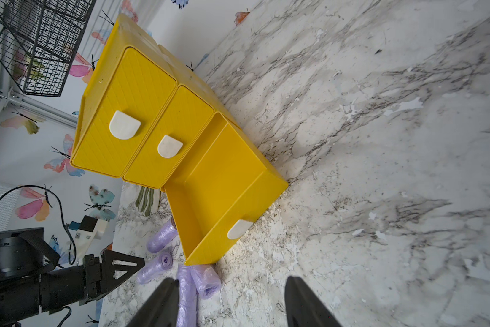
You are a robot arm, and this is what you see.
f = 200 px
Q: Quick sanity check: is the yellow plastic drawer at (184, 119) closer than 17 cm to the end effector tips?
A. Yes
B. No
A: B
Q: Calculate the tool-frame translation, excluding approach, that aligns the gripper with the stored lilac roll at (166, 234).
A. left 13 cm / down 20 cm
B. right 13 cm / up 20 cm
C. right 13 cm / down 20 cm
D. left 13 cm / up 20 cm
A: A
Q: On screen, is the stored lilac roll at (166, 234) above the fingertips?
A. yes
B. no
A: A
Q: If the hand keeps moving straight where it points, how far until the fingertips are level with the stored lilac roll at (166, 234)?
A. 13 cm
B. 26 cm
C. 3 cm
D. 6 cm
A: B
